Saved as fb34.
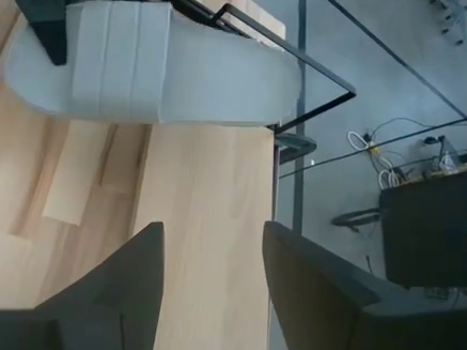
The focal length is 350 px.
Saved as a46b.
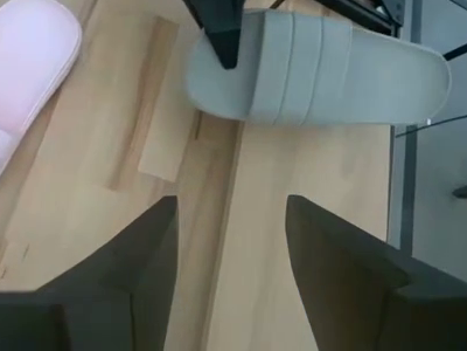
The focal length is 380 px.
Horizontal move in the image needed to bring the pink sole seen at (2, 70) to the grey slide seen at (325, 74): right.
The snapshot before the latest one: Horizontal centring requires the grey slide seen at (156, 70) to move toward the right.
